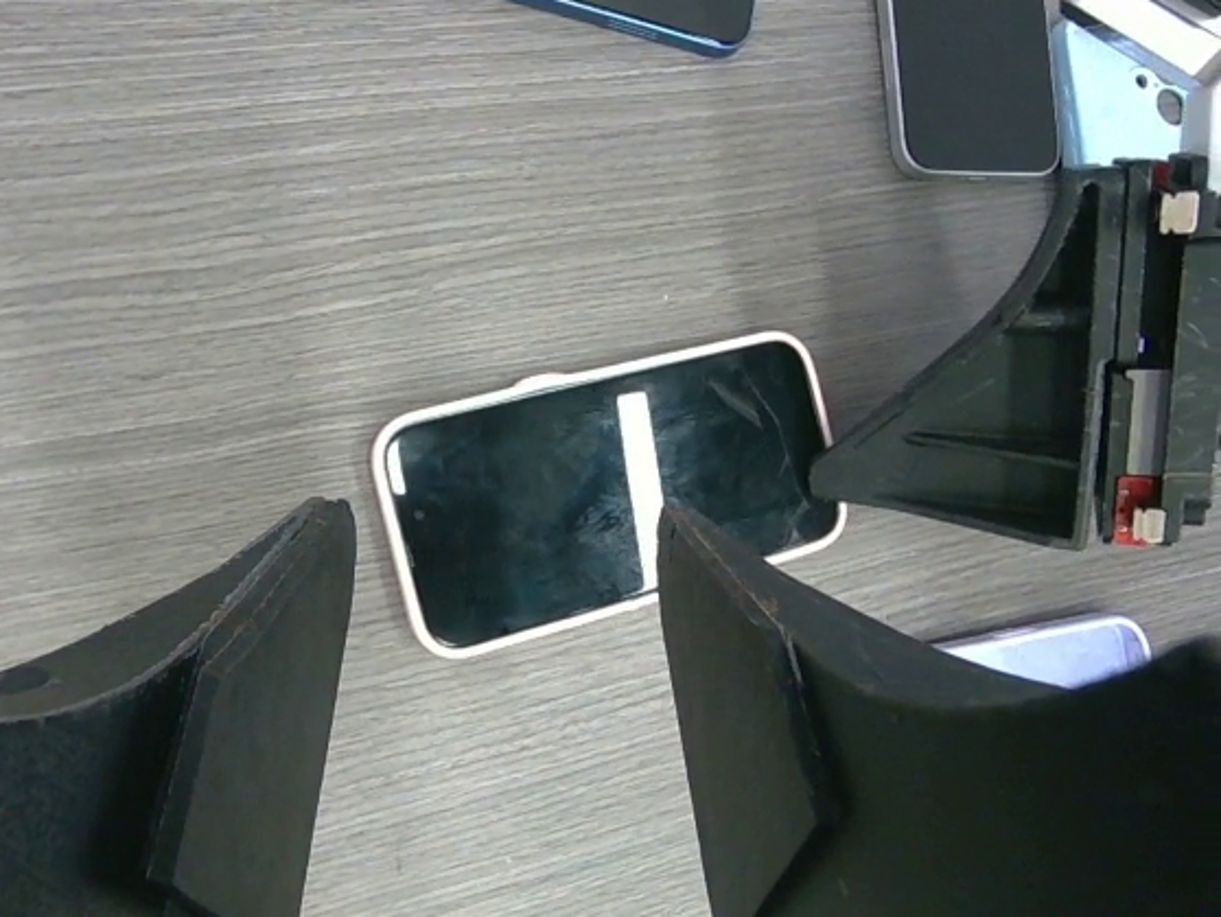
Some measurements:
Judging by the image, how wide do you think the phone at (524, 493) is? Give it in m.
0.076 m, roughly.
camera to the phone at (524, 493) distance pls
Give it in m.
0.268 m or so.
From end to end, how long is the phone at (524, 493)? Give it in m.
I'd put the phone at (524, 493) at 0.152 m.
